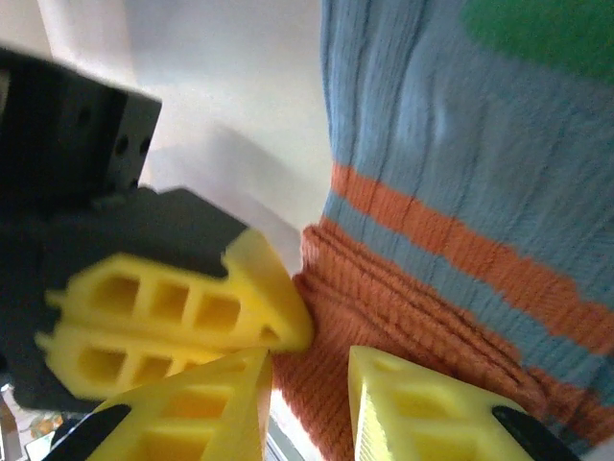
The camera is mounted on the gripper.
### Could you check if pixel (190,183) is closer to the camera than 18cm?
No.

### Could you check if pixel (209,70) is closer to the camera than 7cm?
No.

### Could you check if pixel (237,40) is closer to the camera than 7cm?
No.

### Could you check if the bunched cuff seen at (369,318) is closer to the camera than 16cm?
Yes.

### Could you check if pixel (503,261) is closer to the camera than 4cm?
No.

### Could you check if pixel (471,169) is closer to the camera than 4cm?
No.

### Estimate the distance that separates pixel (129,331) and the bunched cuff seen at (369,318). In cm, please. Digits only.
6.1

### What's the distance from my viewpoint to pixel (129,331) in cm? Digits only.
9.3

